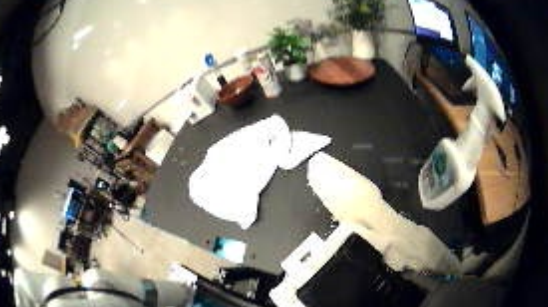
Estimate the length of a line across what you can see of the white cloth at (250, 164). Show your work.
True span ≈ 32.6 cm
Edges: (207, 209), (287, 126)
Apparent span = √((287 - 207)² + (209 - 126)²) = 115 px
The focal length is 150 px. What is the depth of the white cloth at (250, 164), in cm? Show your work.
Distance from the camera = focal length · true span / apparent span = 150 · 32.6 / 115 = 42.5 cm
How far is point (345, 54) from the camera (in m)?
0.55
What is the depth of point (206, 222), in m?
0.42
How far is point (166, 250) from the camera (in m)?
1.48
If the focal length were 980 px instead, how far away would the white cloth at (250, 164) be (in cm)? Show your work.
Distance from the camera = focal length · true span / apparent span = 980 · 32.6 / 115 = 277.8 cm
